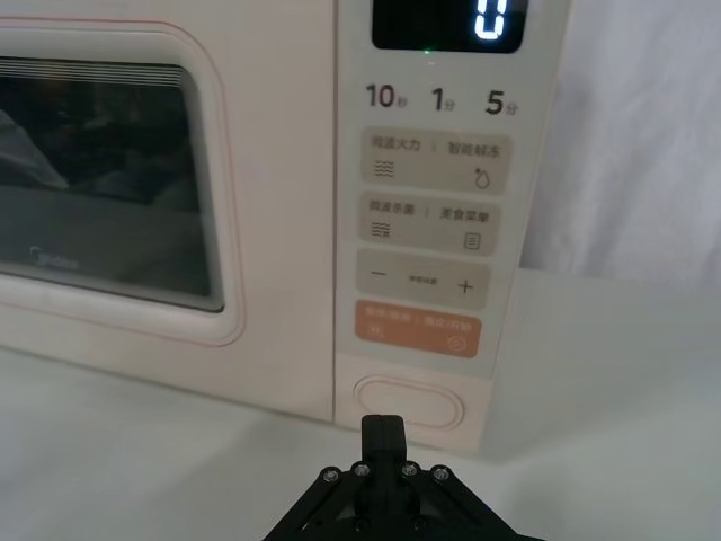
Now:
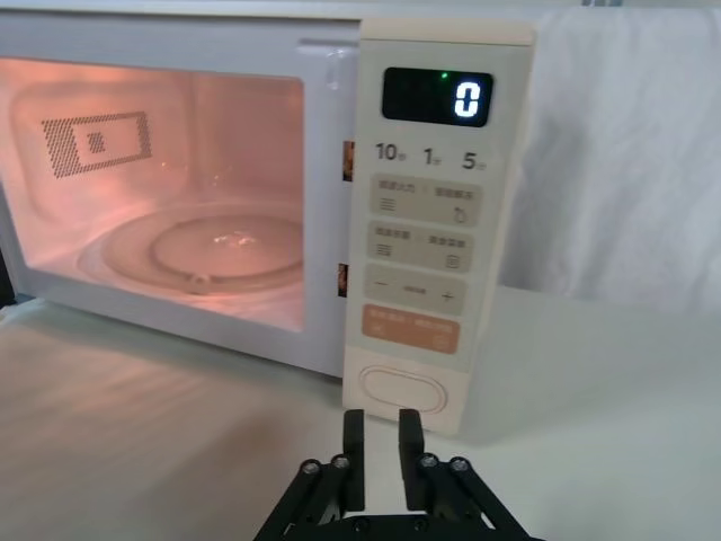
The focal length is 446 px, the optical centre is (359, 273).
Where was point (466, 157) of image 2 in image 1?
[491, 97]
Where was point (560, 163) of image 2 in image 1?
[562, 129]
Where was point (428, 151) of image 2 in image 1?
[438, 92]
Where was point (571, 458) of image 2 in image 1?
[612, 470]
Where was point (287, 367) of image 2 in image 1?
hidden
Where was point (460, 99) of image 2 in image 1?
[480, 14]
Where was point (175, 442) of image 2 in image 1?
[128, 484]
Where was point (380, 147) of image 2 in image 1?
[371, 89]
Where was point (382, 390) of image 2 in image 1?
[384, 404]
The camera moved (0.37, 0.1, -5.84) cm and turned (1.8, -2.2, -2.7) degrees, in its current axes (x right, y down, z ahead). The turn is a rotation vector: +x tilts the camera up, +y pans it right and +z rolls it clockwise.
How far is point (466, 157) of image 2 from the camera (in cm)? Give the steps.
Same point in image 1: (491, 97)
Lens distortion: small
Corrected for the turn = (491, 97) rotated by (-1.8, 2.2, 2.7) degrees = (516, 118)
Shift in x = 516 − 466 = 50 px
Pixels from centre = 516 − 359 = 157 px
Depth = (focal length × move right − pixels from centre × move ahead) ÷ shift = (446 × 0.37 − 157 × (-5.84)) ÷ 50 = (165.02 − (-916.88)) ÷ 50 = 1081.9 ÷ 50 = 21.6 cm
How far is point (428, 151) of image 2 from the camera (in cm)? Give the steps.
Same point in image 1: (438, 92)
Lens distortion: small
Corrected for the turn = (438, 92) rotated by (-1.8, 2.2, 2.7) degrees = (463, 111)
Shift in y = 111 − 151 = -40 px
Pixels from centre = 111 − 273 = -162 px
Depth = (focal length × move down − pixels from centre × move ahead) ÷ shift = (446 × 0.1 − (-162) × (-5.84)) ÷ (-40) = (44.6 − 946.08) ÷ (-40) = -901.48 ÷ (-40) = 22.5 cm
